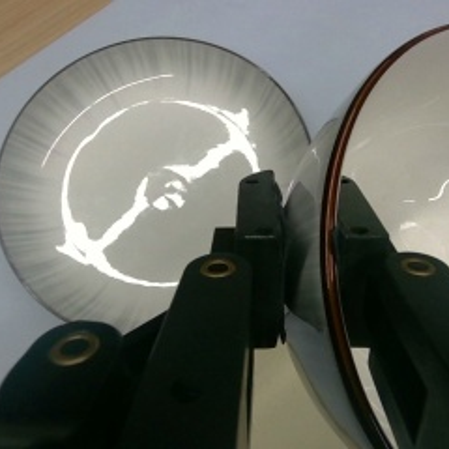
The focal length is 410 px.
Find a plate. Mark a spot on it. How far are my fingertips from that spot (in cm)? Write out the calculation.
Where the fingertips would meet: pixel (285, 207), depth ≈ 10.8 cm
Plate: pixel (161, 118), depth ≈ 26.2 cm
Forward = object depth − fingertip depth = 26.2 − 10.8 = 15.4 cm
Right of the fingertips ≈ -7.3 cm
Down from the fingertips ≈ -6.4 cm
Total distance = √(forward² + right² + down²) = √(15.4² + (-7.3)² + (-6.4)²) = 18.2 cm
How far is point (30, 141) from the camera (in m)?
0.240
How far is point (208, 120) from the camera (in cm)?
26.3
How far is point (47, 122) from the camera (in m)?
0.245
